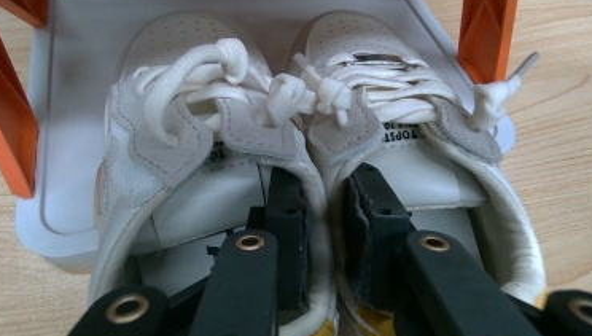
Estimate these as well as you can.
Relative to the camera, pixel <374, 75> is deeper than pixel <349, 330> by 1.0 inches.
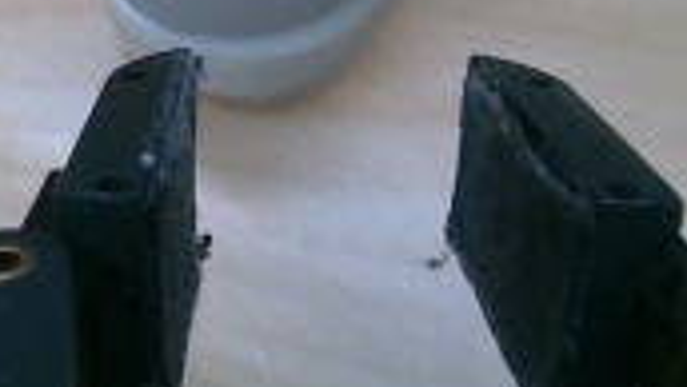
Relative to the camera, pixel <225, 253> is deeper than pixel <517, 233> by 3.0 inches.
